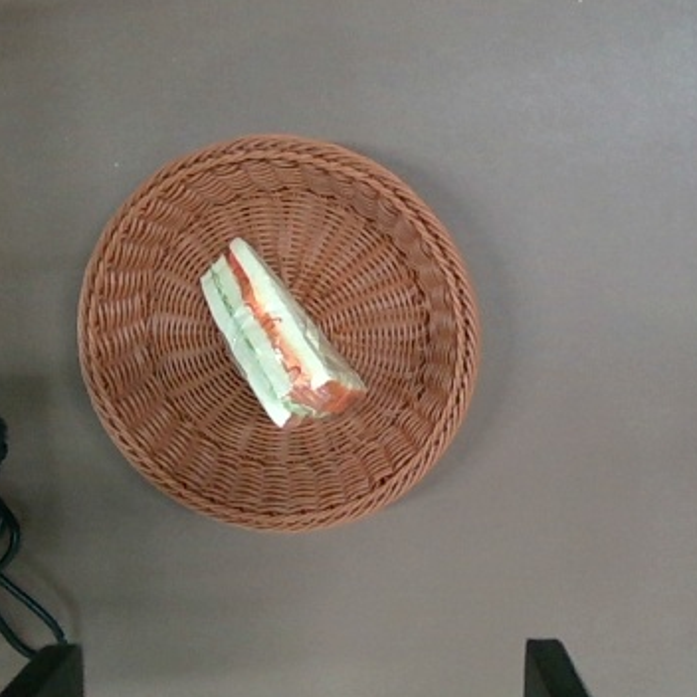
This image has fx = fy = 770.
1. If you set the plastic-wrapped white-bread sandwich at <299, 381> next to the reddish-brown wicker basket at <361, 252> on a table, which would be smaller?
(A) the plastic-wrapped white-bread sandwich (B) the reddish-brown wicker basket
(A) the plastic-wrapped white-bread sandwich
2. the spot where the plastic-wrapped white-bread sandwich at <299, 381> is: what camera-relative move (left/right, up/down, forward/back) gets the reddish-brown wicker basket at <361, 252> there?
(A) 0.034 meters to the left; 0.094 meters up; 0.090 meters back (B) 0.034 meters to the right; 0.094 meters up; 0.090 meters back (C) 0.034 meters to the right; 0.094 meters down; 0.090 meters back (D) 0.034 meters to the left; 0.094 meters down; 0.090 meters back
(D) 0.034 meters to the left; 0.094 meters down; 0.090 meters back
